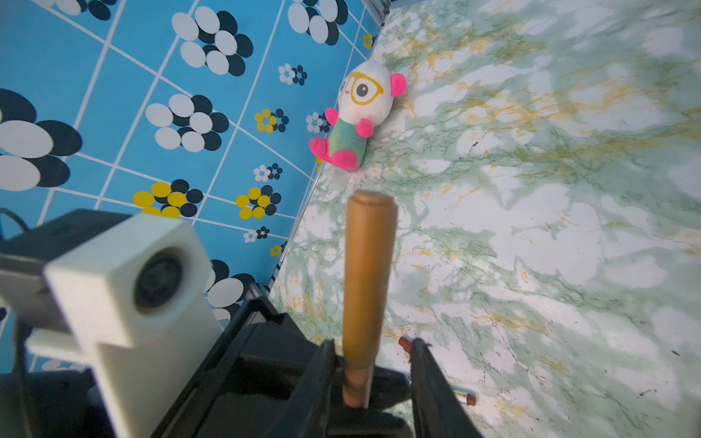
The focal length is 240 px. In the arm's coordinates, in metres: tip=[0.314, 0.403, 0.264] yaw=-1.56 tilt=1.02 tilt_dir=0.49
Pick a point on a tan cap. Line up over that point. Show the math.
Tan cap: at (370, 273)
Where the gripper would land: (499, 330)
Gap right in the image: about 0.023 m (measured parallel to the ground, though from here the point appears left of the landing spot)
Gap up in the image: about 0.022 m
Image right, in the arm's axes = (cos(yaw), sin(yaw)) = (cos(-1.56), sin(-1.56)) = (0.011, -1.000)
Image up, in the arm's axes = (-sin(yaw), cos(yaw)) = (1.000, 0.011)
Move = gap right * image right + gap up * image up = 0.023 * (0.011, -1.000) + 0.022 * (1.000, 0.011) = (0.022, -0.023) m
New position = tip + move = (0.314, 0.403) + (0.022, -0.023) = (0.336, 0.380) m
Length of the move = sqrt(0.022^2 + (-0.023)^2) = 0.032 m
Lined up already (within 0.02 m)? 0.032 >= 0.02, so no
